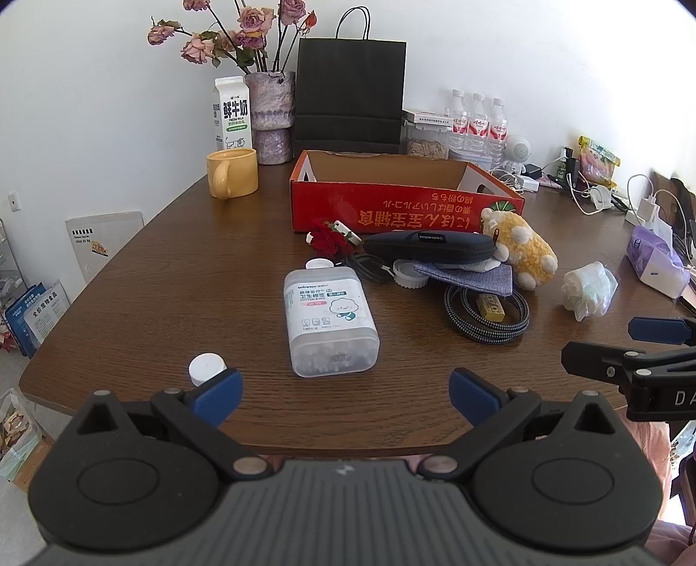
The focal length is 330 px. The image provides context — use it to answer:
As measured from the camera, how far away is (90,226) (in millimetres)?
933

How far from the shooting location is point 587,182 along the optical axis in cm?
78.6

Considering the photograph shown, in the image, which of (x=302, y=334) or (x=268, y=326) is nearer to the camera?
(x=302, y=334)

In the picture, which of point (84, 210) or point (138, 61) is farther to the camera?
point (84, 210)

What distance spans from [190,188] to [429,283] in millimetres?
541

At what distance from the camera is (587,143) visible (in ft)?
2.45

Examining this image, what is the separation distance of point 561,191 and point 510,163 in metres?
0.19

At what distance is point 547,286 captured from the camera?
1.164ft

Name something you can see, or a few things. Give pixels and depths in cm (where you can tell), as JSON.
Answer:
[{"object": "wooden table", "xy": [174, 279], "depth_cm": 33.6}, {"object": "white cap", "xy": [206, 368]}, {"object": "cotton swab box", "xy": [330, 318], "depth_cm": 23.0}]

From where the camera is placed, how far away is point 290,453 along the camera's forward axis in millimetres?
188

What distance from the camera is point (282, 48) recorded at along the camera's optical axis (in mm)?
658

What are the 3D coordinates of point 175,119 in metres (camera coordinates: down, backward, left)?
(-0.503, -0.763, 0.505)

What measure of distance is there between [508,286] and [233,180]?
18.65 inches

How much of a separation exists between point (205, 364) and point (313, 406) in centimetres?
8.9

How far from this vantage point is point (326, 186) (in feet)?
1.27

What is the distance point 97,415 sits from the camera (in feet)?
0.22

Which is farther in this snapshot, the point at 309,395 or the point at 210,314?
the point at 210,314

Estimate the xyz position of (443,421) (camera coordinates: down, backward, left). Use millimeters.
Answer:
(91, -207, -68)
